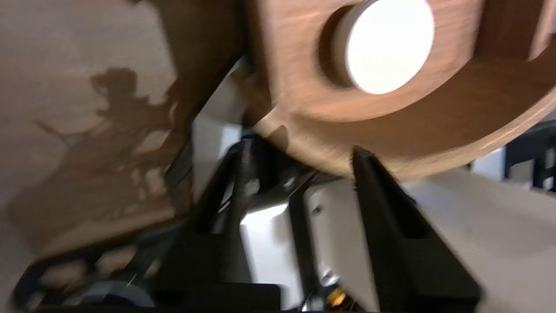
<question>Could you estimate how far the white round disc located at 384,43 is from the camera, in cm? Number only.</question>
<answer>24.0</answer>
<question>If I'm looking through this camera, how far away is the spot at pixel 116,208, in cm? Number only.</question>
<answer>81.4</answer>
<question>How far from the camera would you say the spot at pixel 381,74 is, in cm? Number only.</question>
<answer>25.1</answer>
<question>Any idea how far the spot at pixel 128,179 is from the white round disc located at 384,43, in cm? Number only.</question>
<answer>76.7</answer>
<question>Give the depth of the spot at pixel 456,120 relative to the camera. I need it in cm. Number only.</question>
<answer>28.5</answer>
